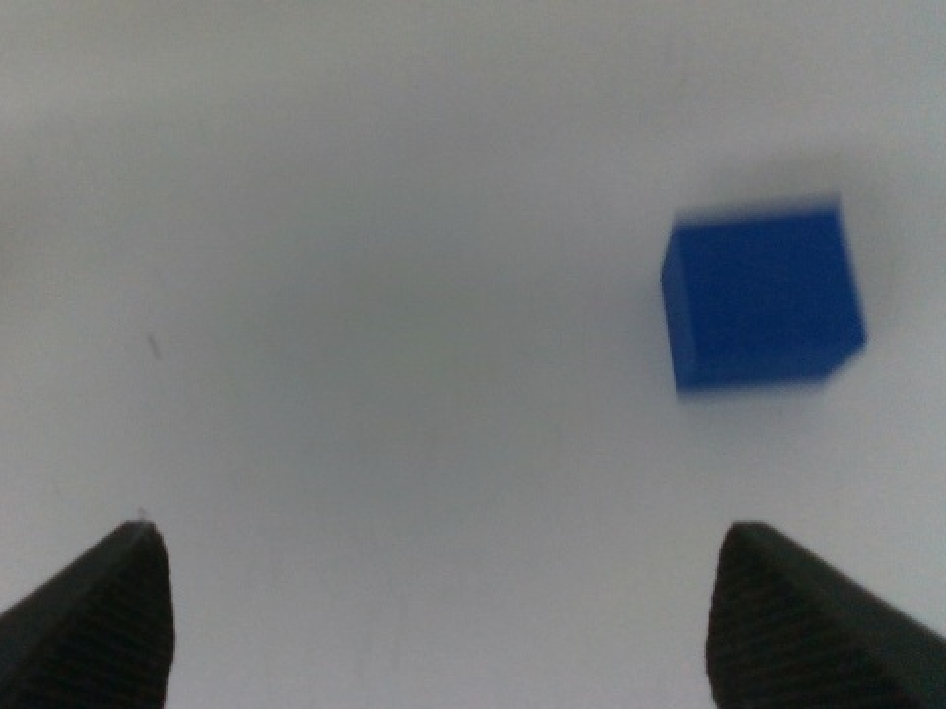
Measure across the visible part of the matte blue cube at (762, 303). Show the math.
Real size ≈ 5.9 cm
Edge pixels: (749, 215), (774, 382)
Size in pixels = sqrt((774 - 749)^2 + (382 - 215)^2) = 169 px
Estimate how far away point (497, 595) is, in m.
0.315
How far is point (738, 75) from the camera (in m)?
0.355
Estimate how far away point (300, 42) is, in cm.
40.1
